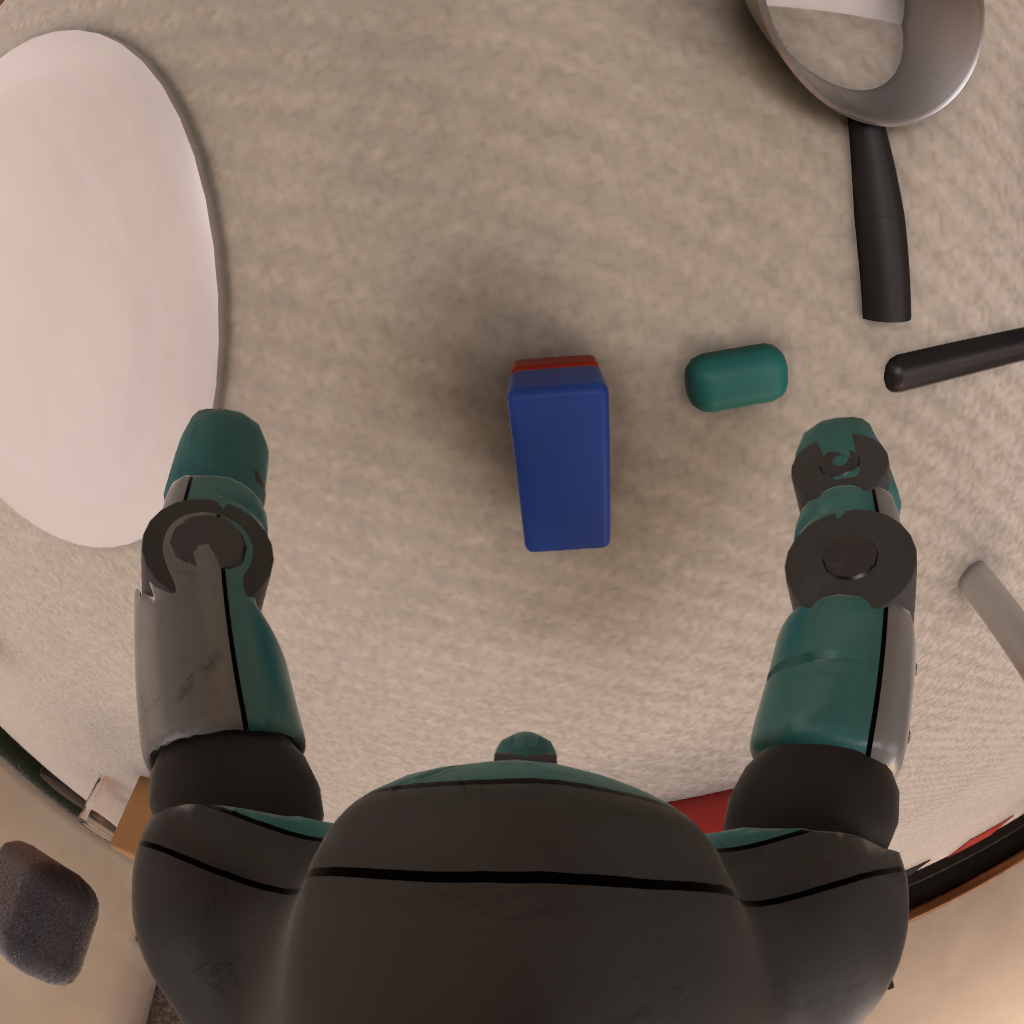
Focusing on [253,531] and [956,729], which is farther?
[956,729]

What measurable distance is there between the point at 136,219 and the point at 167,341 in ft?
0.173

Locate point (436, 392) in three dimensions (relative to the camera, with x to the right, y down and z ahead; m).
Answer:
(-0.027, -0.043, 0.175)

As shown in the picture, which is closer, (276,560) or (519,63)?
(519,63)

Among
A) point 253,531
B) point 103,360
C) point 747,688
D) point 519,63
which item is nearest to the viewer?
point 253,531

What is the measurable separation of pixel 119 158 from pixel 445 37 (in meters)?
0.129

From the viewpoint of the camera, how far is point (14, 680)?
14.57 inches

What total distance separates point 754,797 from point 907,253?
186 mm

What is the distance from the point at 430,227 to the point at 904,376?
18.7cm

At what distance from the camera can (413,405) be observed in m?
0.178

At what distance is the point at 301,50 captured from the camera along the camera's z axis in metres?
0.104

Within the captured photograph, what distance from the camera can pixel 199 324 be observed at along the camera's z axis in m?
0.153

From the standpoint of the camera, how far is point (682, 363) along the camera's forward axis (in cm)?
16.5

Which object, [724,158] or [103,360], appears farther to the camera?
[103,360]

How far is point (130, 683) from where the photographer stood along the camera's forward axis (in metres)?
0.312

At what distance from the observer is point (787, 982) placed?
0.087 feet

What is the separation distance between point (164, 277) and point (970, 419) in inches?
13.79

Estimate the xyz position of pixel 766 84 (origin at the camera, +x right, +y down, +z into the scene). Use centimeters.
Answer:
(8.3, -14.0, 10.6)

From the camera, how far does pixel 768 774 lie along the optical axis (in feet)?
0.166

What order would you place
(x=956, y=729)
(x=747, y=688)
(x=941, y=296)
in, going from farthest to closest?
(x=956, y=729) → (x=747, y=688) → (x=941, y=296)

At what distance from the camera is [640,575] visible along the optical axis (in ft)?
0.717

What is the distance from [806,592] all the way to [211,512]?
9.8 cm

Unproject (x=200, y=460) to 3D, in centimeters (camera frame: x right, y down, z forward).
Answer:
(-6.0, -1.0, 8.3)
